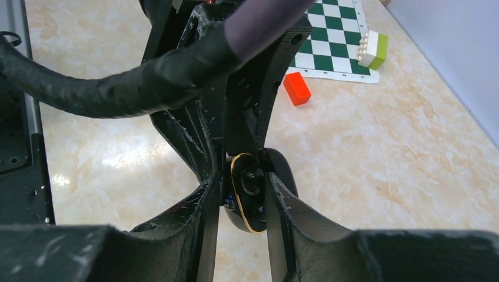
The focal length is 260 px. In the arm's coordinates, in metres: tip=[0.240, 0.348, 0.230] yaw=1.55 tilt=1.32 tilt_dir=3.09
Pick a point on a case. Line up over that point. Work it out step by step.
Case: at (244, 220)
Where the gripper would land: (241, 180)
Gap right in the picture ≈ 0.004 m
Gap up in the picture ≈ -0.021 m
Picture right, in the arm's axes = (cos(yaw), sin(yaw)) = (cos(1.55), sin(1.55)) = (0.021, 1.000)
Picture up, in the arm's axes = (-sin(yaw), cos(yaw)) = (-1.000, 0.021)
Move = gap right * picture right + gap up * picture up = 0.004 * (0.021, 1.000) + (-0.021) * (-1.000, 0.021) = (0.021, 0.004) m
New position = tip + move = (0.240, 0.348) + (0.021, 0.004) = (0.261, 0.352) m
Distance to move = sqrt(0.021^2 + 0.004^2) = 0.021 m
Lined up already (within 0.02 m)? 0.021 >= 0.02, so no
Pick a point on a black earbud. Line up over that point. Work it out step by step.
Black earbud: at (252, 180)
Where the gripper would land: (241, 180)
Gap right in the picture ≈ 0.006 m
Gap up in the picture ≈ 0.000 m
Picture right, in the arm's axes = (cos(yaw), sin(yaw)) = (cos(1.55), sin(1.55)) = (0.021, 1.000)
Picture up, in the arm's axes = (-sin(yaw), cos(yaw)) = (-1.000, 0.021)
Move = gap right * picture right + gap up * picture up = 0.006 * (0.021, 1.000) + 0.000 * (-1.000, 0.021) = (0.000, 0.006) m
New position = tip + move = (0.240, 0.348) + (0.000, 0.006) = (0.240, 0.354) m
Distance to move = sqrt(0.000^2 + 0.006^2) = 0.006 m
Lined up already (within 0.02 m)? 0.006 < 0.02, so yes
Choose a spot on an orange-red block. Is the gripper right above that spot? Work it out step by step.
Orange-red block: at (298, 87)
Where the gripper would land: (241, 180)
Gap right in the picture ≈ 0.113 m
Gap up in the picture ≈ 0.218 m
Picture right, in the arm's axes = (cos(yaw), sin(yaw)) = (cos(1.55), sin(1.55)) = (0.021, 1.000)
Picture up, in the arm's axes = (-sin(yaw), cos(yaw)) = (-1.000, 0.021)
Move = gap right * picture right + gap up * picture up = 0.113 * (0.021, 1.000) + 0.218 * (-1.000, 0.021) = (-0.216, 0.118) m
New position = tip + move = (0.240, 0.348) + (-0.216, 0.118) = (0.024, 0.466) m
Distance to move = sqrt((-0.216)^2 + 0.118^2) = 0.246 m
Lined up (within 0.02 m)? 0.246 >= 0.02, so no
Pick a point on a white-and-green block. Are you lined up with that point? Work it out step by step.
White-and-green block: at (372, 51)
Where the gripper would land: (241, 180)
Gap right in the picture ≈ 0.262 m
Gap up in the picture ≈ 0.313 m
Picture right, in the arm's axes = (cos(yaw), sin(yaw)) = (cos(1.55), sin(1.55)) = (0.021, 1.000)
Picture up, in the arm's axes = (-sin(yaw), cos(yaw)) = (-1.000, 0.021)
Move = gap right * picture right + gap up * picture up = 0.262 * (0.021, 1.000) + 0.313 * (-1.000, 0.021) = (-0.307, 0.269) m
New position = tip + move = (0.240, 0.348) + (-0.307, 0.269) = (-0.067, 0.617) m
Distance to move = sqrt((-0.307)^2 + 0.269^2) = 0.408 m
Lined up (within 0.02 m)? 0.408 >= 0.02, so no
